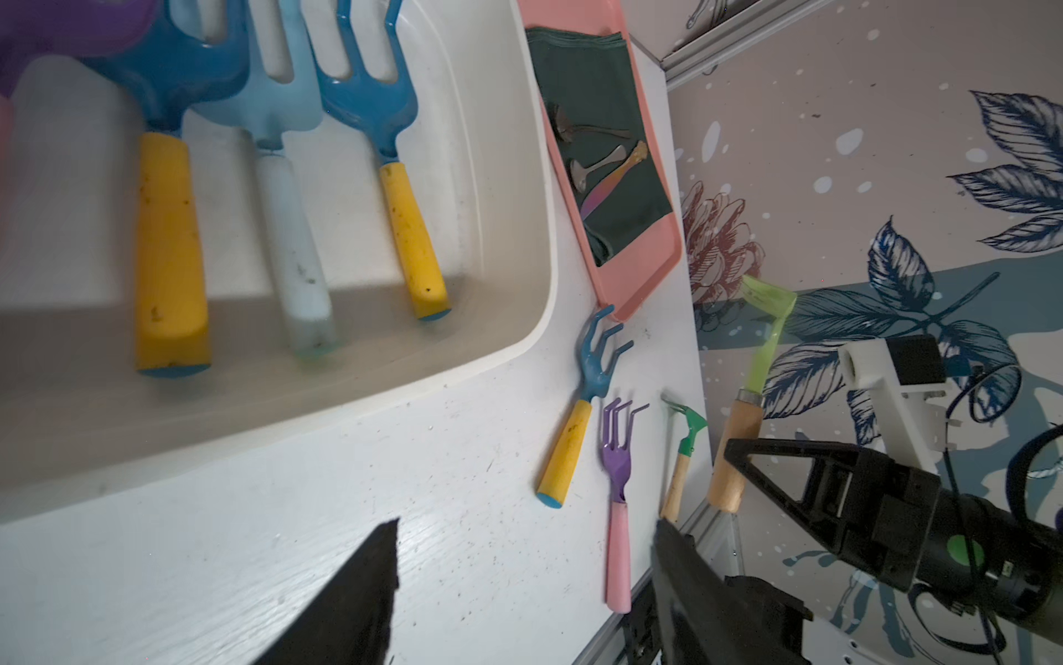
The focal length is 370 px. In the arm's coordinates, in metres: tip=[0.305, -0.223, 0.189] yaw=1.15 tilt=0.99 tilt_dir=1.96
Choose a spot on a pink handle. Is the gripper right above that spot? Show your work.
Pink handle: pixel (618, 569)
Where the gripper would land: (304, 458)
Gap right in the picture ≈ 0.315 m
Gap up in the picture ≈ -0.140 m
Picture right, in the arm's axes = (cos(yaw), sin(yaw)) = (cos(1.15), sin(1.15)) = (0.408, 0.913)
Picture up, in the arm's axes = (-sin(yaw), cos(yaw)) = (-0.913, 0.408)
Move = gap right * picture right + gap up * picture up = 0.315 * (0.408, 0.913) + (-0.140) * (-0.913, 0.408) = (0.256, 0.230) m
Target = tip + move = (0.305, -0.223) + (0.256, 0.230) = (0.561, 0.007) m
Length of the move = sqrt(0.256^2 + 0.230^2) = 0.344 m
Lined up (within 0.02 m)? 0.344 >= 0.02, so no
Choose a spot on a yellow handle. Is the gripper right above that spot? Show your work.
Yellow handle: pixel (418, 261)
Where the gripper would land: (304, 458)
Gap right in the picture ≈ 0.052 m
Gap up in the picture ≈ 0.117 m
Picture right, in the arm's axes = (cos(yaw), sin(yaw)) = (cos(1.15), sin(1.15)) = (0.408, 0.913)
Picture up, in the arm's axes = (-sin(yaw), cos(yaw)) = (-0.913, 0.408)
Move = gap right * picture right + gap up * picture up = 0.052 * (0.408, 0.913) + 0.117 * (-0.913, 0.408) = (-0.086, 0.095) m
Target = tip + move = (0.305, -0.223) + (-0.086, 0.095) = (0.219, -0.128) m
Length of the move = sqrt((-0.086)^2 + 0.095^2) = 0.128 m
Lined up (within 0.02 m)? 0.128 >= 0.02, so no
